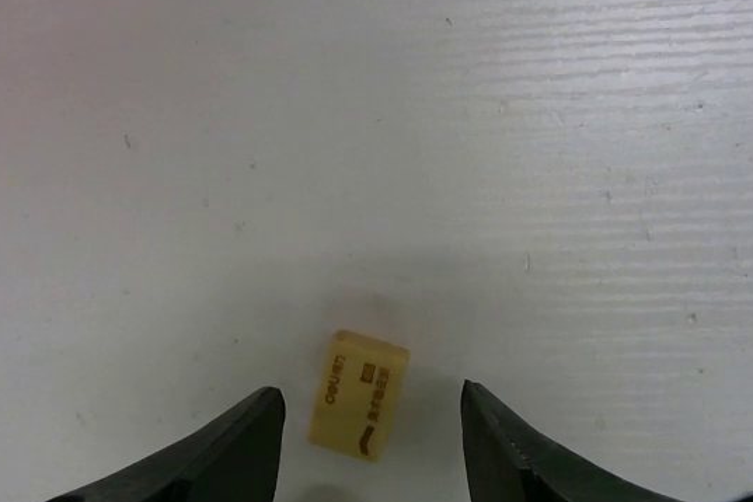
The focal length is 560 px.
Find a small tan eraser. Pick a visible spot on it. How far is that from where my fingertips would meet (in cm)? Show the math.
Where the fingertips would meet: pixel (371, 396), depth ≈ 14.9 cm
Small tan eraser: pixel (358, 394), depth ≈ 15.1 cm
Forward = object depth − fingertip depth = 15.1 − 14.9 = 0.2 cm
Right of the fingertips ≈ -0.4 cm
Down from the fingertips ≈ 0.0 cm
Total distance = √(forward² + right² + down²) = √(0.2² + (-0.4)² + 0.0²) = 0.4 cm
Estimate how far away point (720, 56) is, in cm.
12.8
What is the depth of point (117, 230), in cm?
16.6
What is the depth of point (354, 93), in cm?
14.5
